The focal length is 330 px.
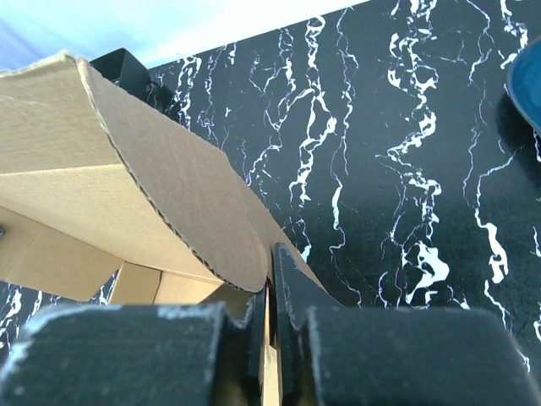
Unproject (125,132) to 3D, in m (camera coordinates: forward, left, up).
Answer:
(0.072, 0.032, 0.016)

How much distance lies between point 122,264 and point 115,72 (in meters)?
0.364

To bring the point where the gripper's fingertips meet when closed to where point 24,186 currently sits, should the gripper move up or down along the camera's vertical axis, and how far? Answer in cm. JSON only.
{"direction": "up", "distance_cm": 3.1}

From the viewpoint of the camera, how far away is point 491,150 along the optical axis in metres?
0.316

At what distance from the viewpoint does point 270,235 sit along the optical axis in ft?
0.456

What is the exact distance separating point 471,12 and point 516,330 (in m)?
0.340

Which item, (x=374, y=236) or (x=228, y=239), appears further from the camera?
(x=374, y=236)

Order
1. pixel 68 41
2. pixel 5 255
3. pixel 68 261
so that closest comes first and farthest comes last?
pixel 5 255 < pixel 68 261 < pixel 68 41

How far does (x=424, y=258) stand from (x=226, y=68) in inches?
15.26

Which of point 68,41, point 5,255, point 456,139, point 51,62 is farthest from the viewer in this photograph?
point 68,41

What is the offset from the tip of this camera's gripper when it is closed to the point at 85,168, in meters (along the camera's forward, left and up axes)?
(-0.004, 0.081, 0.036)

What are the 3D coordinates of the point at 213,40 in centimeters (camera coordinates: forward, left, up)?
(53.3, 9.8, 27.0)

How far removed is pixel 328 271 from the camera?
13.41 inches

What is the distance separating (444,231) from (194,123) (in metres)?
0.364

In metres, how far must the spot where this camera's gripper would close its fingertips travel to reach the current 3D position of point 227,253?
0.062

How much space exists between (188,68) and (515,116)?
45.9cm

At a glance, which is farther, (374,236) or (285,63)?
(285,63)

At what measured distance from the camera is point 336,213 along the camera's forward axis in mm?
358

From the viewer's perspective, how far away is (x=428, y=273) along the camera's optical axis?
0.303 m

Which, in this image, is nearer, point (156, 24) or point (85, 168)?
point (85, 168)

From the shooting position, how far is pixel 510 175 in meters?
0.302

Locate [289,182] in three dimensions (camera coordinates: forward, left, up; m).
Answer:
(0.394, -0.018, 0.029)

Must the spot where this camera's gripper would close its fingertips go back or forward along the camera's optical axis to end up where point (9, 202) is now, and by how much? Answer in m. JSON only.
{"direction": "forward", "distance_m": 0.088}

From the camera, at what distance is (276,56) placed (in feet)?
1.545

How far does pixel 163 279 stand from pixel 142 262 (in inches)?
2.00

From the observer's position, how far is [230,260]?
0.288ft

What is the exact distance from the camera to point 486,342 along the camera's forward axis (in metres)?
0.032
